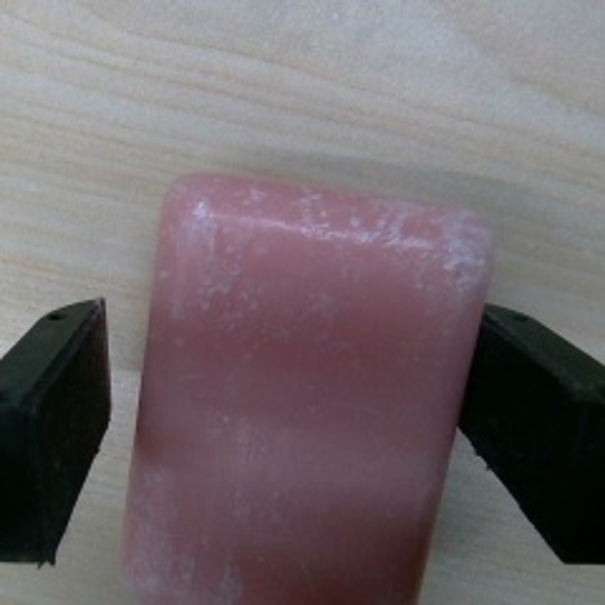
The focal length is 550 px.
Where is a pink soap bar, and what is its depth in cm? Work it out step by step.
Pixel: (321, 283)
Endpoints: (144, 384), (454, 423)
Size in the image = √((454 − 144)² + (423 − 384)²) = 312 px
Physical size ≈ 4.7 cm
Depth = focal length × physical size / size in the image = 550 × 4.7 / 312 = 8.3 cm
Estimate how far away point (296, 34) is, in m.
0.107
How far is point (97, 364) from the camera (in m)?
0.090
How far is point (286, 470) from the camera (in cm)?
7.8
